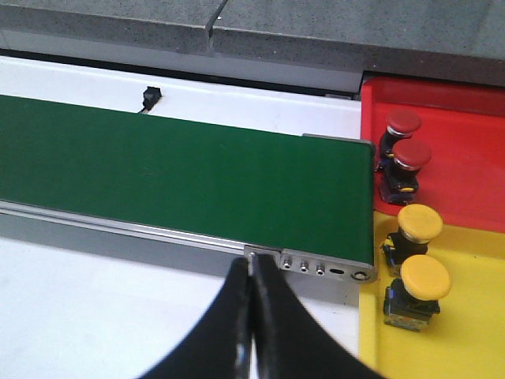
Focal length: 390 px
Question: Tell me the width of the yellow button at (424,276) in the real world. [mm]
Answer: 35 mm

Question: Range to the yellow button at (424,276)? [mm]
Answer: 303 mm

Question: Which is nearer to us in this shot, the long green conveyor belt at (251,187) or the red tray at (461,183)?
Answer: the long green conveyor belt

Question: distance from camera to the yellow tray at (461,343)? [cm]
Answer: 34.2 cm

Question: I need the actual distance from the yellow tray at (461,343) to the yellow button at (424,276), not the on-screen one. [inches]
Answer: 3.6 in

